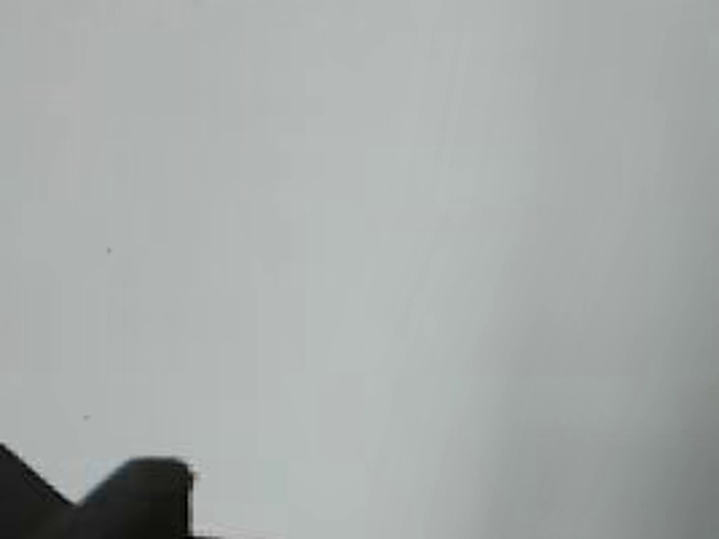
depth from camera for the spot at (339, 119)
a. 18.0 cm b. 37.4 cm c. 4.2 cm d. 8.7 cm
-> b
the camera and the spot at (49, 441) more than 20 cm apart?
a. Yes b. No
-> a
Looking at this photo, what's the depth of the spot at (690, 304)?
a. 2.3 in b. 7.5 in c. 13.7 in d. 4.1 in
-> c
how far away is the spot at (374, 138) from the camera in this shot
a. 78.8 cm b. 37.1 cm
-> b
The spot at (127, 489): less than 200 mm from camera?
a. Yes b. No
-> a
